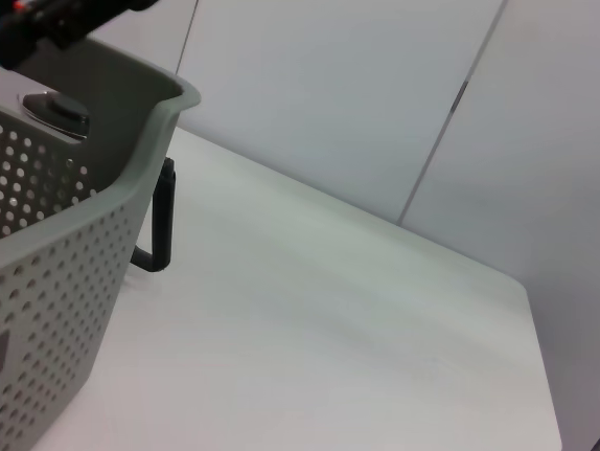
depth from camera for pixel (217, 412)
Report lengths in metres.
It's roughly 0.414m from the lens.
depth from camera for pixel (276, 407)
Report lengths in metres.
It's roughly 0.441m from the lens.
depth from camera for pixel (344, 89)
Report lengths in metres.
It's roughly 0.895m from the lens.
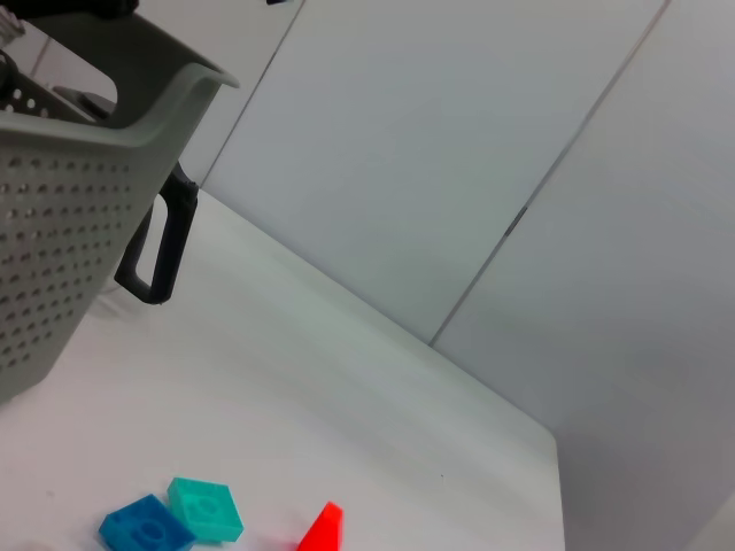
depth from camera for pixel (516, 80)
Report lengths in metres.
It's roughly 0.868m from the lens.
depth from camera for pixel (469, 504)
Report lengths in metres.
It's roughly 0.554m from the lens.
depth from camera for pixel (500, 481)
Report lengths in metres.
It's roughly 0.635m from the lens.
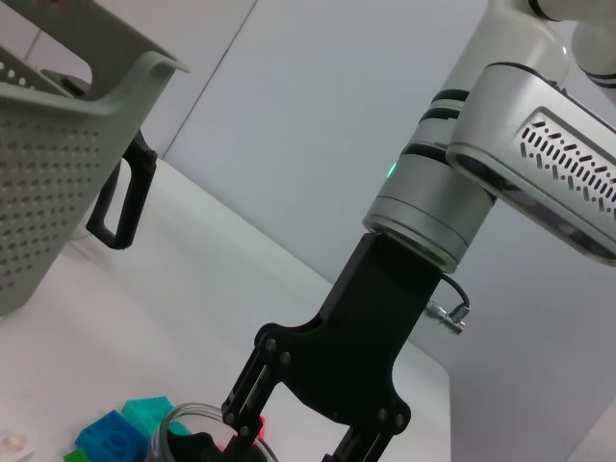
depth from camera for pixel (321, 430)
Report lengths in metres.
It's roughly 0.492m from the lens.
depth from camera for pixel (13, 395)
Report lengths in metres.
It's roughly 0.320m from the lens.
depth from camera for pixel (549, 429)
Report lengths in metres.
It's roughly 0.867m from the lens.
